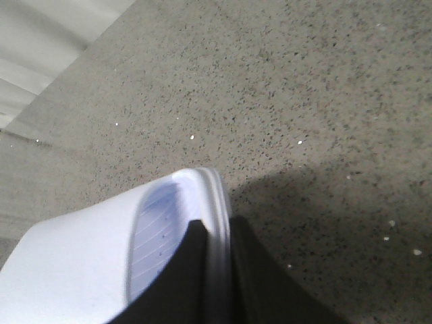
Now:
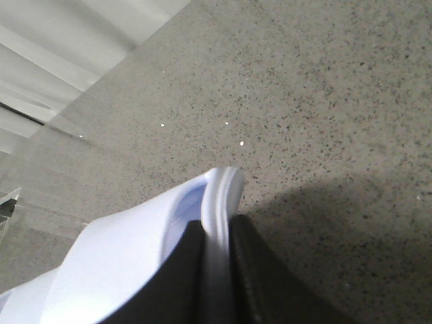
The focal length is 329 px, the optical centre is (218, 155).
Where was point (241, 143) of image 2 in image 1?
[192, 137]
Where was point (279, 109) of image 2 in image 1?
[224, 102]
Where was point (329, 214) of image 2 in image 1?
[271, 199]
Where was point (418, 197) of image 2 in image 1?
[348, 177]
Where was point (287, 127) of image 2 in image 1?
[233, 118]
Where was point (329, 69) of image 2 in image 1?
[267, 60]
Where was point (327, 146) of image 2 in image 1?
[268, 134]
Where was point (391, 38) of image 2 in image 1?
[320, 28]
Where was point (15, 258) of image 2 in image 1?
out of view
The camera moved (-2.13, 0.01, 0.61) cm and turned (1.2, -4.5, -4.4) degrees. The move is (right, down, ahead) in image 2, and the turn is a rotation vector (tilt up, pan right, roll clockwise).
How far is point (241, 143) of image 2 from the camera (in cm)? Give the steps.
Same point in image 1: (192, 137)
Lens distortion: small
Corrected for the turn = (192, 137) rotated by (-1.2, 4.5, 4.4) degrees = (219, 143)
Disparity in x = 219 - 241 = -22 px
Pixels from centre = 219 - 218 = 1 px
Depth = (focal length × move right - pixels from centre × move ahead) / disparity = (329 × (-2.13) - 1 × 0.61) / (-22) = (-700.77 - 0.61) / (-22) = -701.38 / (-22) = 31.9 cm
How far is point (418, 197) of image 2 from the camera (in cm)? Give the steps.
Same point in image 1: (348, 177)
Lens distortion: small
Corrected for the turn = (348, 177) rotated by (-1.2, 4.5, 4.4) degrees = (377, 196)
Disparity in x = 377 - 418 = -41 px
Pixels from centre = 377 - 218 = 159 px
Depth = (focal length × move right - pixels from centre × move ahead) / disparity = (329 × (-2.13) - 159 × 0.61) / (-41) = (-700.77 - 96.99) / (-41) = -797.76 / (-41) = 19.5 cm
